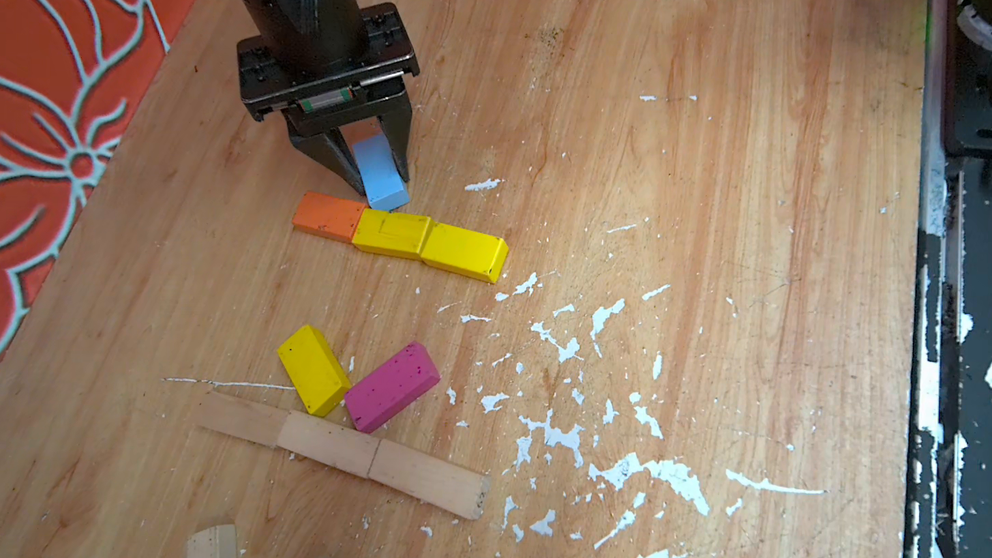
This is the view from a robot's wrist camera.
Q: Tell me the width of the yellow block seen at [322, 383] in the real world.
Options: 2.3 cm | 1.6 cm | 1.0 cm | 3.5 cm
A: 3.5 cm
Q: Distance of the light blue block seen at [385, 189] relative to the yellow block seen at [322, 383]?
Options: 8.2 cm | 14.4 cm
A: 14.4 cm
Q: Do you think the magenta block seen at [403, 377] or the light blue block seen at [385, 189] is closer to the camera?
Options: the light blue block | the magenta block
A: the magenta block
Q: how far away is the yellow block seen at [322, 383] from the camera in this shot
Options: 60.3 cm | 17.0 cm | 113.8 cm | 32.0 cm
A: 32.0 cm
